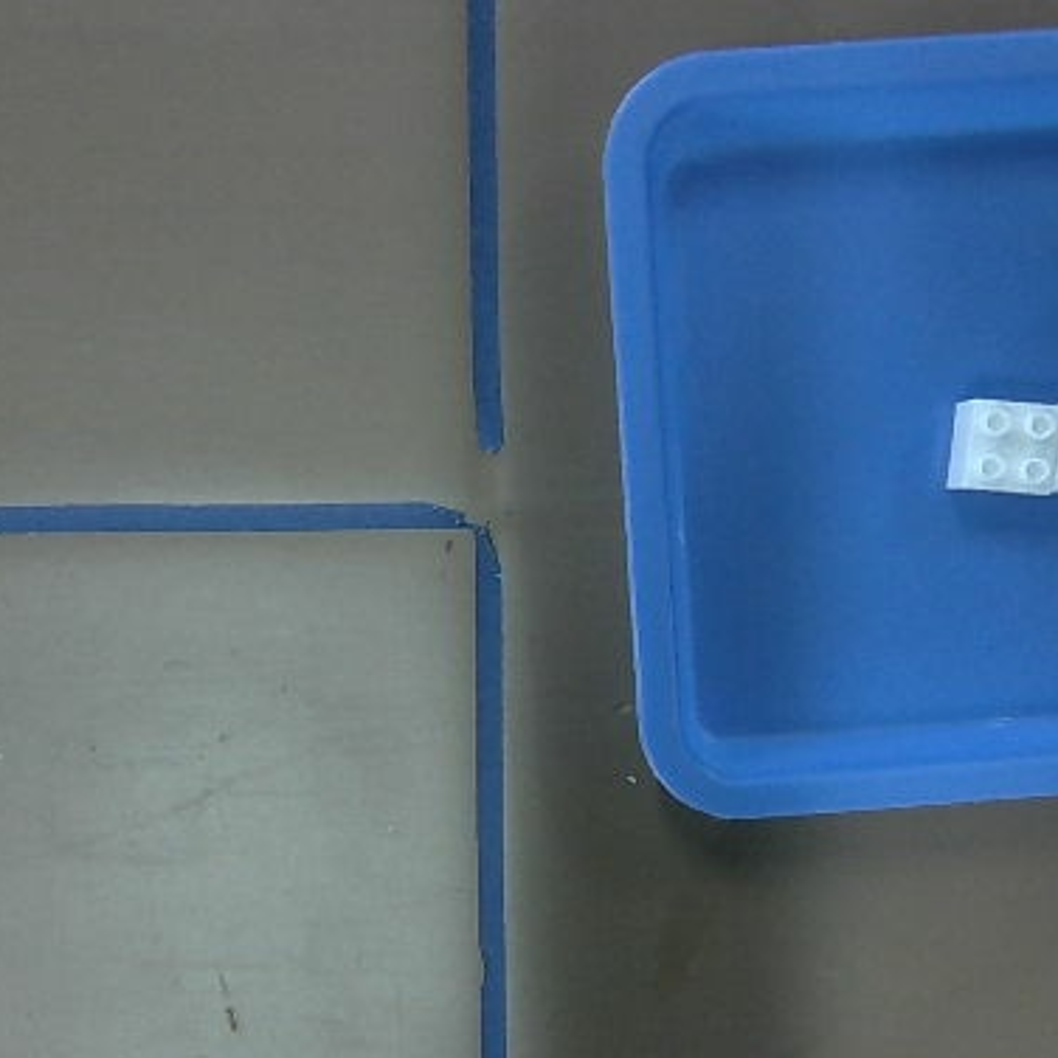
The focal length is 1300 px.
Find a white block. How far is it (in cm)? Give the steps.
Position in the image: (1008, 443)
Endpoints: (953, 442), (1056, 451)
Size in pixels = sqrt((1056 - 953)**2 + (451 - 442)**2) = 103 px
Physical size ~ 3.7 cm
Distance = focal length * physical size / size in pixels = 1300 * 3.7 / 103 = 46.7 cm
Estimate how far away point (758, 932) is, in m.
0.509
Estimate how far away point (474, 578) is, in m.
0.489
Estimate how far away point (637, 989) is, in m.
0.511
